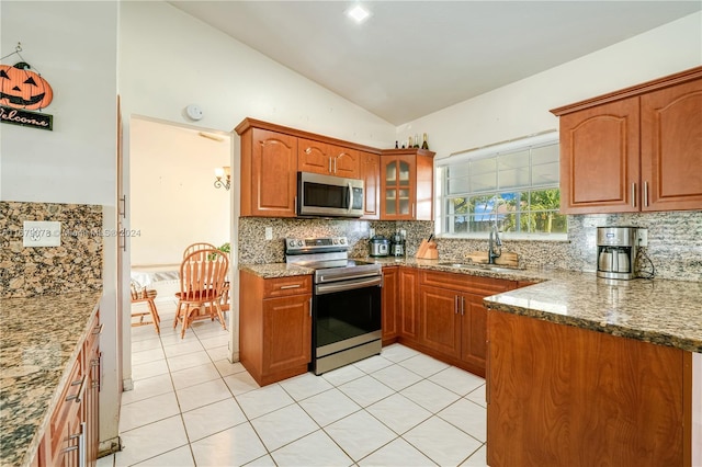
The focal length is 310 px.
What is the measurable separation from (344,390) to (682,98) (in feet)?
9.10

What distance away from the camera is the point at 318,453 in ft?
5.47

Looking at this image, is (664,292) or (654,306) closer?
(654,306)

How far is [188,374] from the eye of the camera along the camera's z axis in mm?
2549

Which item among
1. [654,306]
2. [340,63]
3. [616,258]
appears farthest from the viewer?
[340,63]

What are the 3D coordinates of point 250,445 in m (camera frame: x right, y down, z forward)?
(-0.57, 1.20, 1.73)

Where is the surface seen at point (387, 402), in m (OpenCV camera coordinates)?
(0.26, 1.19, 2.15)

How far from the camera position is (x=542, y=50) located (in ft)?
7.81

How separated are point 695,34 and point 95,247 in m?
3.73

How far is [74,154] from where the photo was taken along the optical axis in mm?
1489

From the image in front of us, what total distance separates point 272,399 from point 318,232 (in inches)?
65.2

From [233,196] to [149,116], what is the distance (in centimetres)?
87

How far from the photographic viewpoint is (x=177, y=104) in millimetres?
2531

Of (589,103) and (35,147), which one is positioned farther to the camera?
(589,103)

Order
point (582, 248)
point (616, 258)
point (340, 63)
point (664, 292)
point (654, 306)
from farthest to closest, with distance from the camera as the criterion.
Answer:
point (340, 63)
point (582, 248)
point (616, 258)
point (664, 292)
point (654, 306)

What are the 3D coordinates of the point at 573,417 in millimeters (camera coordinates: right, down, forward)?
(883, 730, 1216)

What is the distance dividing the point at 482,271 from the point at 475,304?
0.92ft

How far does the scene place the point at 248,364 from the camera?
262cm

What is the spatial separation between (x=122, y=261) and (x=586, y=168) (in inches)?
132

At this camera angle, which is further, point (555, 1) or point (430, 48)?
point (430, 48)

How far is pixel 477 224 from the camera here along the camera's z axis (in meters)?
3.25

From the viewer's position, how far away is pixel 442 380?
2445mm

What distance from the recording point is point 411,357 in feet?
9.41
